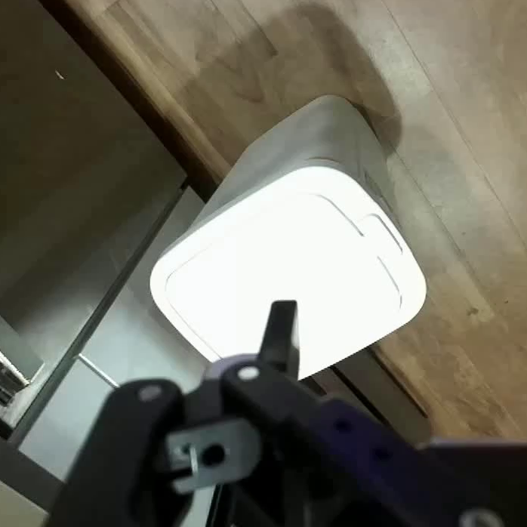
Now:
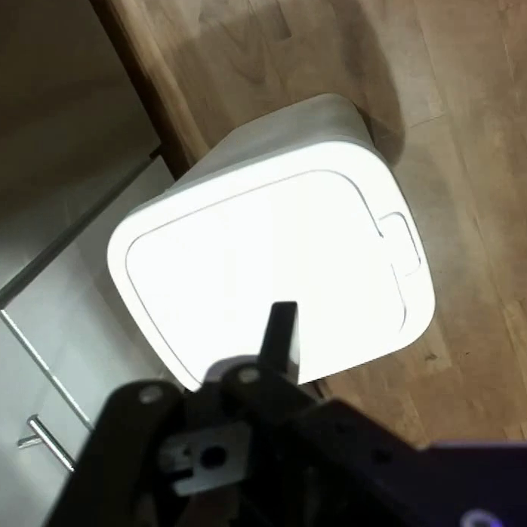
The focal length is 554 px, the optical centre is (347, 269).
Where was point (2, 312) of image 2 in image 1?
[80, 355]
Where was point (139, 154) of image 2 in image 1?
[168, 191]
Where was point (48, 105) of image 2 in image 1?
[84, 177]
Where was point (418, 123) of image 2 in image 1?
[411, 103]
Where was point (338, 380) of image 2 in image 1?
[391, 344]
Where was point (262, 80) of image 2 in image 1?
[262, 97]
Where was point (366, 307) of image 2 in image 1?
[365, 295]
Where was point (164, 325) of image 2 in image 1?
[208, 337]
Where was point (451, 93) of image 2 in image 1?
[436, 69]
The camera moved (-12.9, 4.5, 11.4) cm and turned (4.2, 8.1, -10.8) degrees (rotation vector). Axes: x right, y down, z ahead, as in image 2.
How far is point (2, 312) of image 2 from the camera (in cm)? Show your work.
In image 1: (80, 355)
Lens distortion: small
Corrected for the turn = (80, 355) rotated by (-4.2, -8.1, 10.8) degrees = (-45, 341)
Parallax in x = -45 - 2 = -47 px
Pixels from centre = -45 - 347 = -392 px
Depth = (focal length * move right - pixels from centre * move ahead) / parallax = (554 * (-12.9) - (-392) * 11.4) / (-47) = (-7146.6 - (-4468.8)) / (-47) = -2677.8 / (-47) = 57.0 cm
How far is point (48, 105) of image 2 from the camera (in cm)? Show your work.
In image 1: (84, 177)
Lens distortion: small
Corrected for the turn = (84, 177) rotated by (-4.2, -8.1, 10.8) degrees = (6, 154)
Parallax in y = 154 - 105 = 49 px
Pixels from centre = 154 - 269 = -115 px
Depth = (focal length * move down - pixels from centre * move ahead) / parallax = (554 * 4.5 - (-115) * 11.4) / 49 = (2493 - (-1311)) / 49 = 3804 / 49 = 77.6 cm
